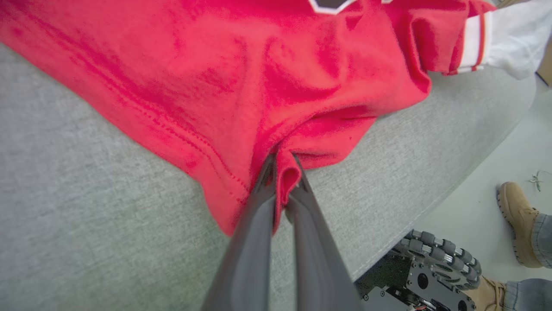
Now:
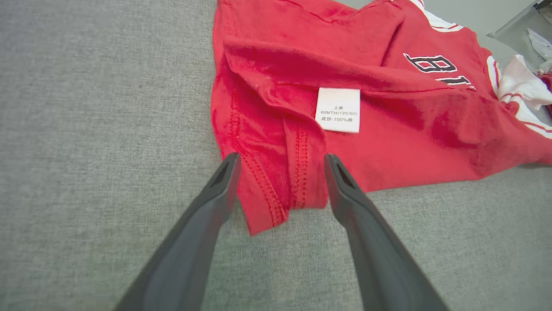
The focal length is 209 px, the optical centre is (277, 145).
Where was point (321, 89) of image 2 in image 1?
out of view
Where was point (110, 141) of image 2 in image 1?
out of view
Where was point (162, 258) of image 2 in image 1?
on the gripper
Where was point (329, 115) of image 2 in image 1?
out of view
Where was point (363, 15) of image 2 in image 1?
out of view
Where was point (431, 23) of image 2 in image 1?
out of view
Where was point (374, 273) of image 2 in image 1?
on the gripper
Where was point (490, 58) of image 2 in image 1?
out of view
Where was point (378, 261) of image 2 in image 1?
on the gripper
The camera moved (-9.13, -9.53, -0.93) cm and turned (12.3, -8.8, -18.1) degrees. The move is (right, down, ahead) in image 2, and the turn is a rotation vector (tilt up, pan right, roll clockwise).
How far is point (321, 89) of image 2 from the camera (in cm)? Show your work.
Same point in image 1: out of view, so can't triangulate
Depth by eye: about 14.0 cm
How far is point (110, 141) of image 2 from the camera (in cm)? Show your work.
Same point in image 1: out of view, so can't triangulate
Depth by eye: about 11.0 cm
